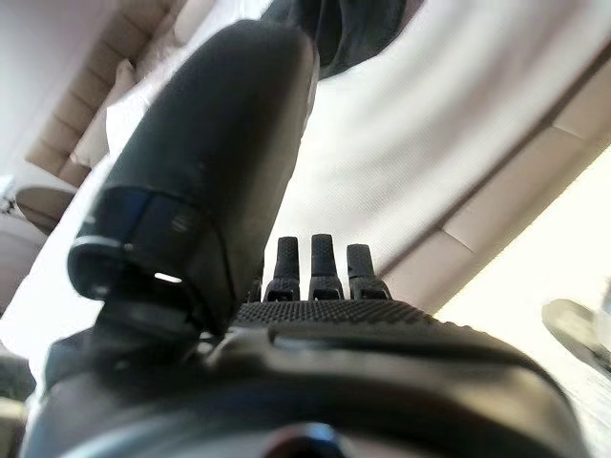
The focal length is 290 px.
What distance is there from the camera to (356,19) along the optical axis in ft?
1.426

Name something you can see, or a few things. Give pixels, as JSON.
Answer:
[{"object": "padded headboard", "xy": [85, 114]}]
